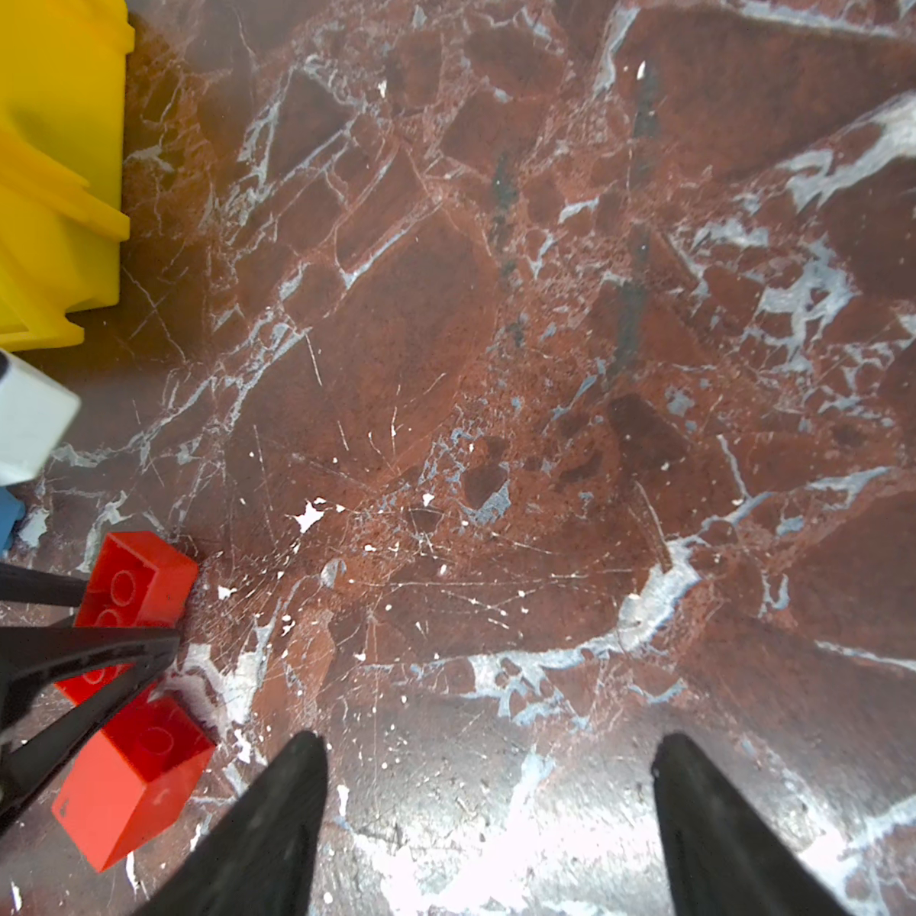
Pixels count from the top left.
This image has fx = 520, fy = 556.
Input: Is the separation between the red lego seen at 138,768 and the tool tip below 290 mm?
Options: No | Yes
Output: Yes
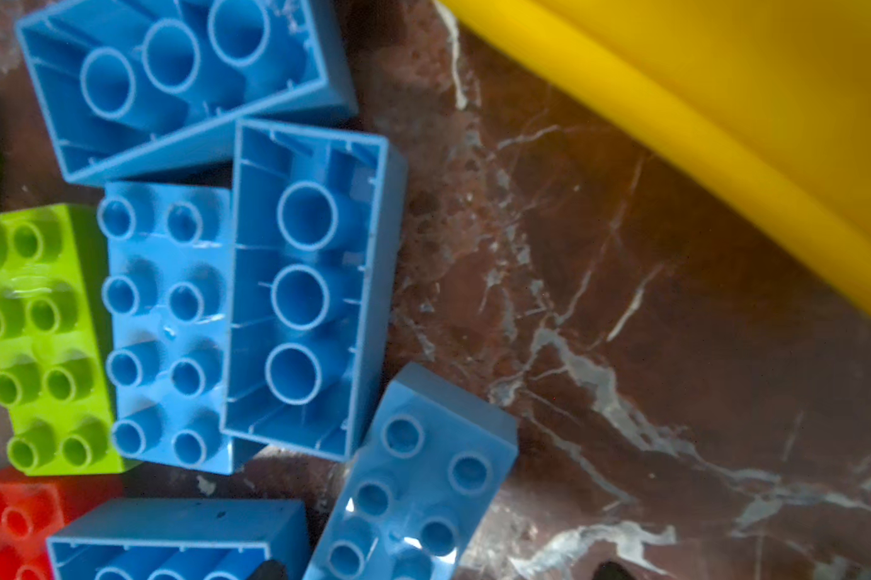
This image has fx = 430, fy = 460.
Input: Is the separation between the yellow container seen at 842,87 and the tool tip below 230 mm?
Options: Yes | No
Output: Yes
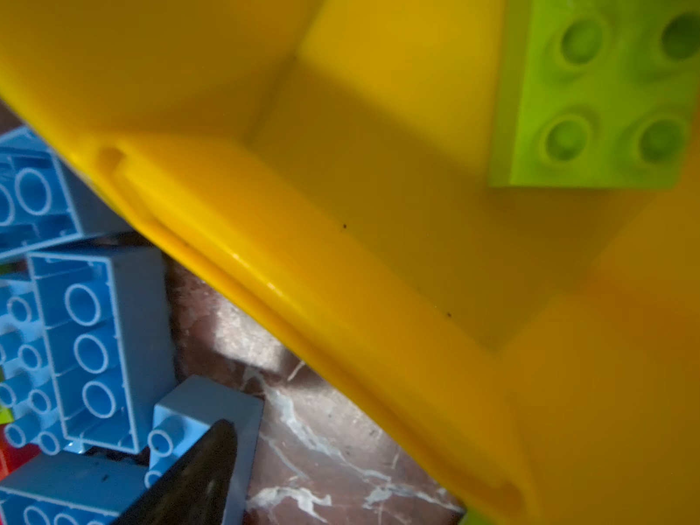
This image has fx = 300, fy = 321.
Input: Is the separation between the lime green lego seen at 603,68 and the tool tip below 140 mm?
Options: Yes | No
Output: Yes
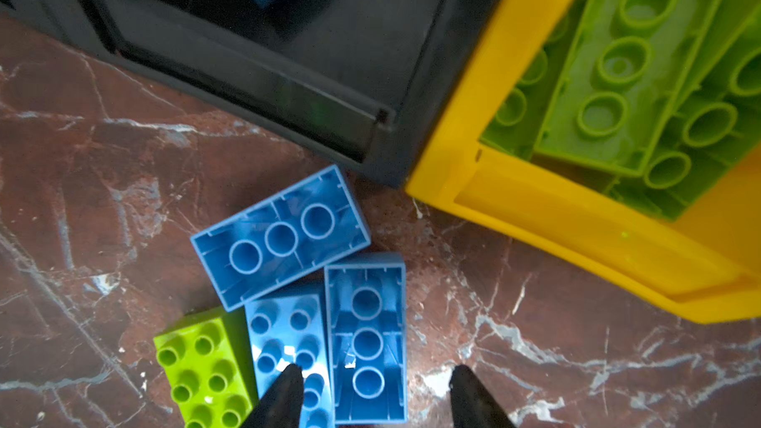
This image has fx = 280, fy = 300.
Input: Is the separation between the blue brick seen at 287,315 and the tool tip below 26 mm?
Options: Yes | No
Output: No
